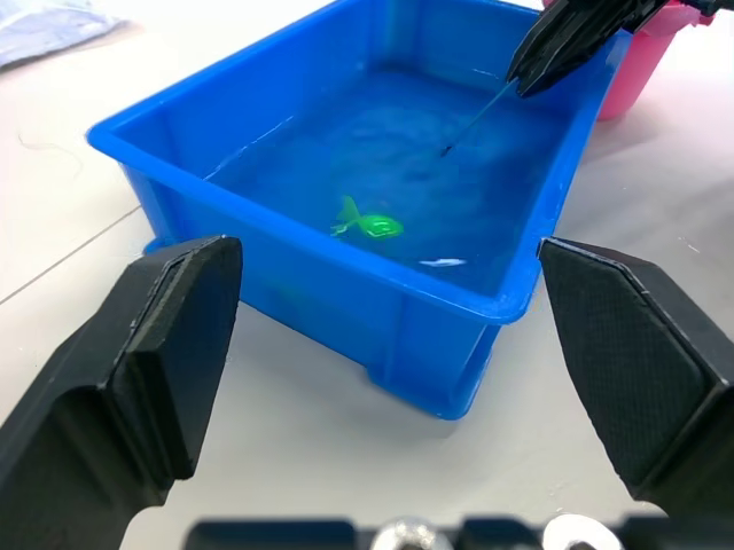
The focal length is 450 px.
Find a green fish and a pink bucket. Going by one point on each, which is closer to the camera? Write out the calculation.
Green fish: at (375, 226), depth ≈ 25.8 cm
Pink bucket: at (654, 39), depth ≈ 31.6 cm
Comparison: 25.8 < 31.6
Closer: green fish
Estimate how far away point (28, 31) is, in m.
0.423
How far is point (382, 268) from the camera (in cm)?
15.3
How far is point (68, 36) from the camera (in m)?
0.429
